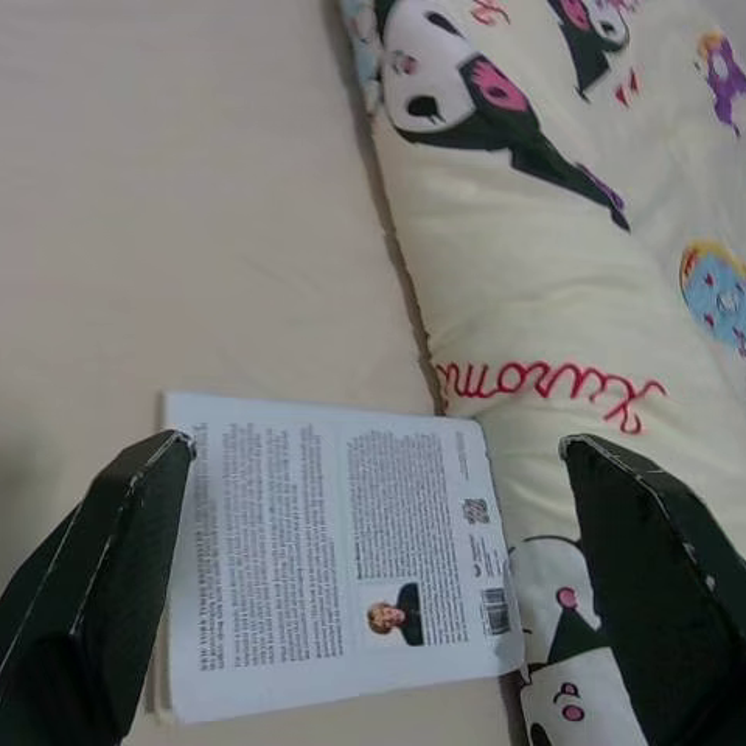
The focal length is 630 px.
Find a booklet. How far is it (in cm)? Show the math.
Position in the image: (339, 568)
Edge pixels: (341, 698), (346, 409)
Size in the image = √((346 − 341)² + (698 − 409)²) = 289 px
Actual size ≈ 14.7 cm
Distance = focal length × actual size / size in the image = 630 × 14.7 / 289 = 32.0 cm
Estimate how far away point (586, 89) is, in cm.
58.4
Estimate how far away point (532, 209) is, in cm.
38.6
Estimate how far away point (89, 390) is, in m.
0.303
